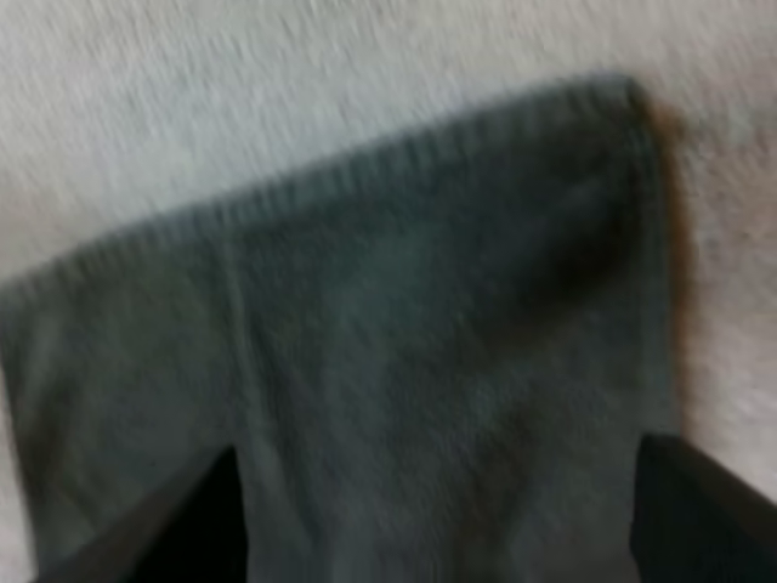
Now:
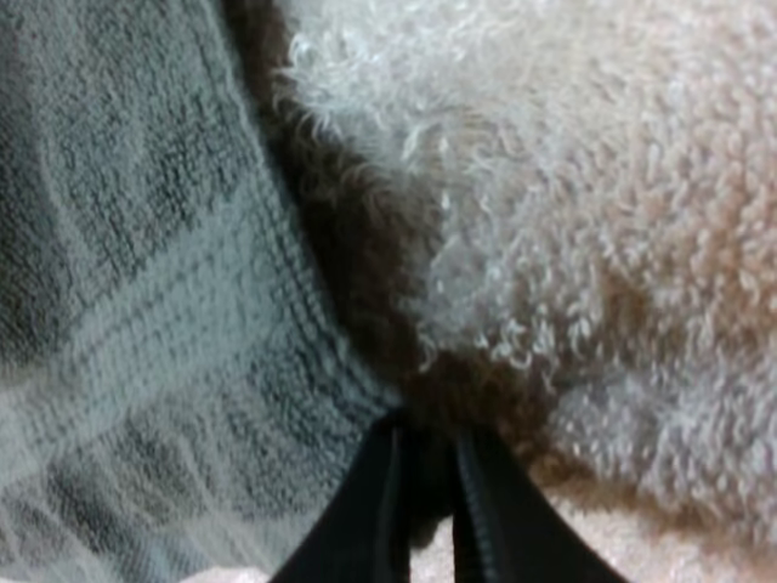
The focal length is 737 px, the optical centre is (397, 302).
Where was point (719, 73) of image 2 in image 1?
out of view
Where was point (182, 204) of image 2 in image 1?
out of view
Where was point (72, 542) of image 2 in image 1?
out of view
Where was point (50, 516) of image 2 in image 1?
out of view
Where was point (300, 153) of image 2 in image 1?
out of view
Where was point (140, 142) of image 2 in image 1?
out of view
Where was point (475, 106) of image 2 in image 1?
out of view
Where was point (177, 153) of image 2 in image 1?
out of view
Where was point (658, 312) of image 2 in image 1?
out of view
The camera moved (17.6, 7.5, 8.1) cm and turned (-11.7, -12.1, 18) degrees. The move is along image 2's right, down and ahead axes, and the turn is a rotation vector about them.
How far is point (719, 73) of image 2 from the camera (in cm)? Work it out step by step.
Match in image 1: out of view, so can't triangulate
Depth by eye: about 8.1 cm
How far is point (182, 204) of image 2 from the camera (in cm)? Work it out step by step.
Match in image 1: out of view, so can't triangulate
Depth by eye: about 13.5 cm
